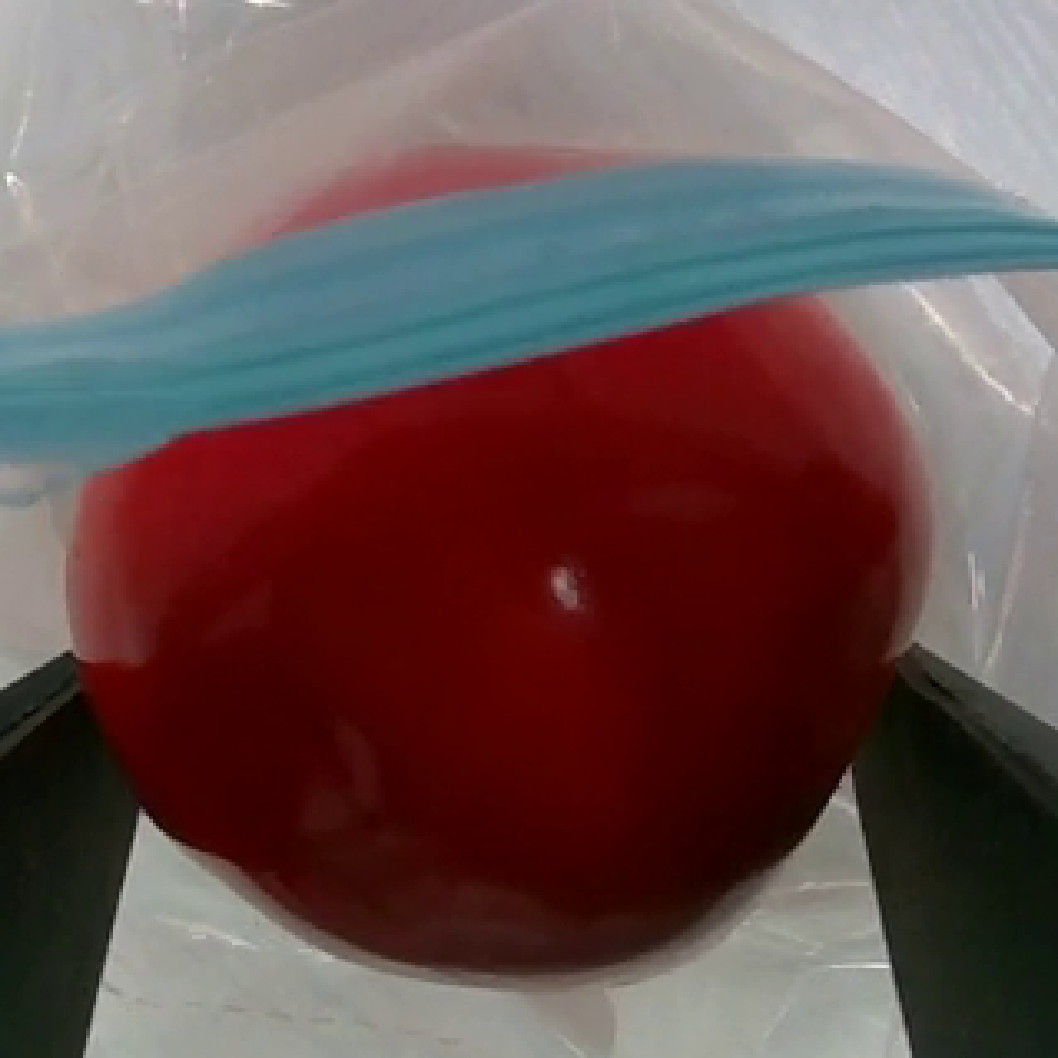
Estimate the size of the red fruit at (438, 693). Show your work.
True span ≈ 7.2 cm
Opposite edges: (127, 765), (919, 583)
Span in the image = √((919 - 127)² + (765 - 583)²) = 813 px
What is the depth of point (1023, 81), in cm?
17.1
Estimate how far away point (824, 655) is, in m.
0.110
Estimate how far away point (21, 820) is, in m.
0.110
